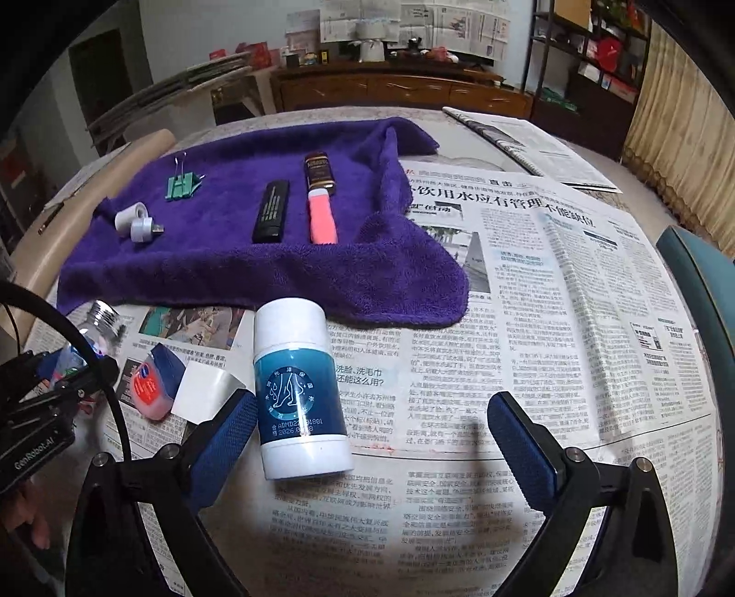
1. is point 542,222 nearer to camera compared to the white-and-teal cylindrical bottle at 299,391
no
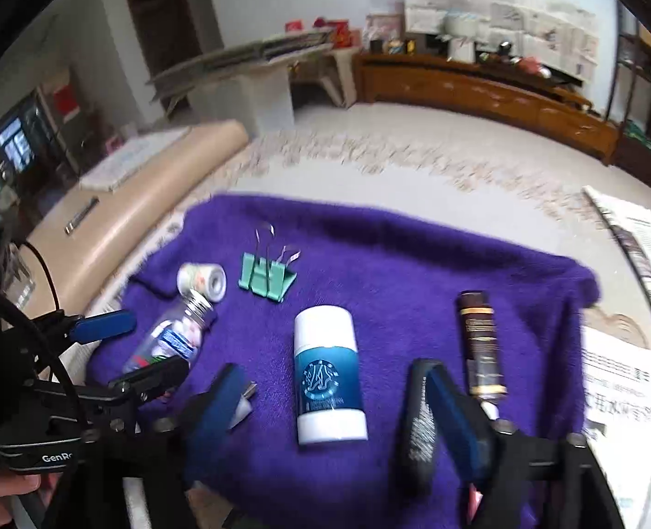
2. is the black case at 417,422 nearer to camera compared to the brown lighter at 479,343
yes
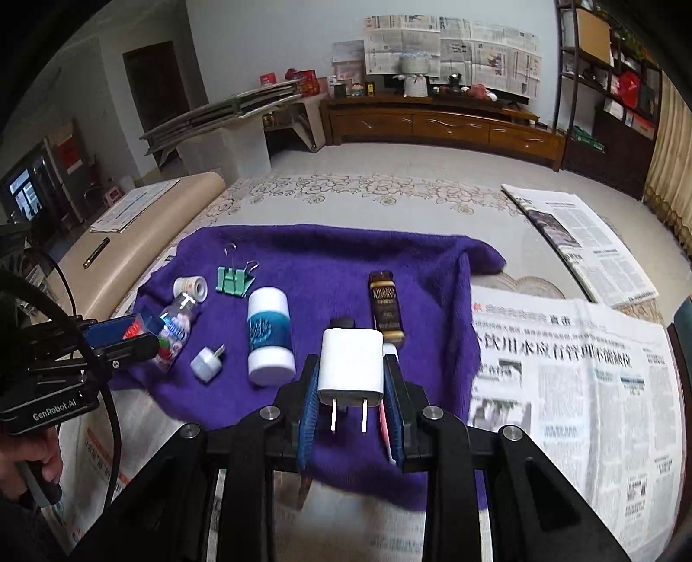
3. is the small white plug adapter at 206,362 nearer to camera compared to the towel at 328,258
yes
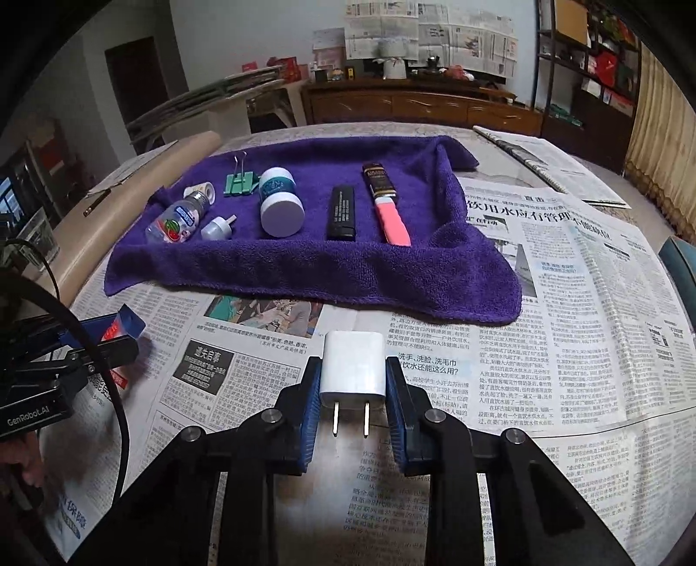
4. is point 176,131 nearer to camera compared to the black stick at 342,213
no
